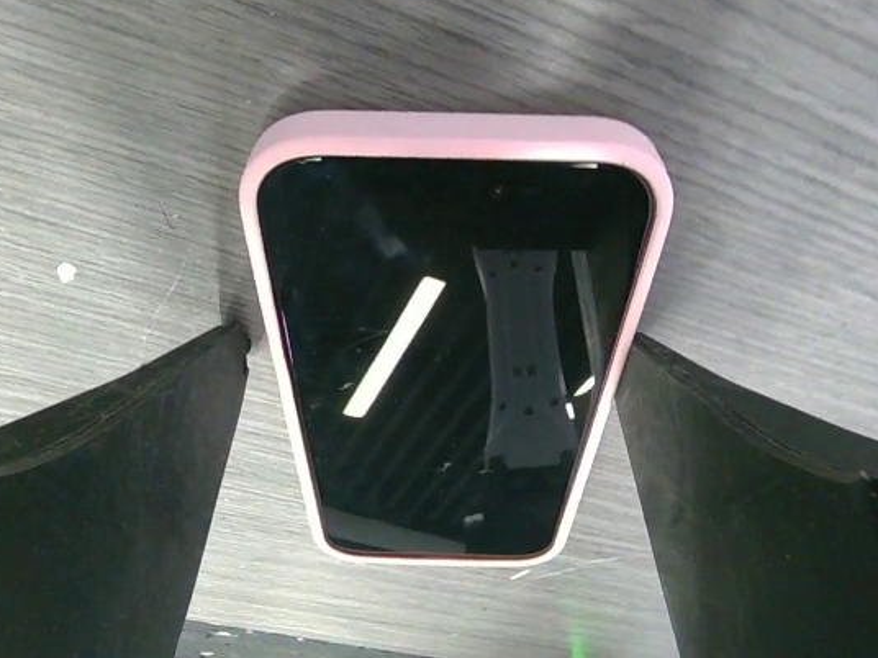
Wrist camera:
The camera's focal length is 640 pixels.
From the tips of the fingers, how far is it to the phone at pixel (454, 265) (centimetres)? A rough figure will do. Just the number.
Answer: 4
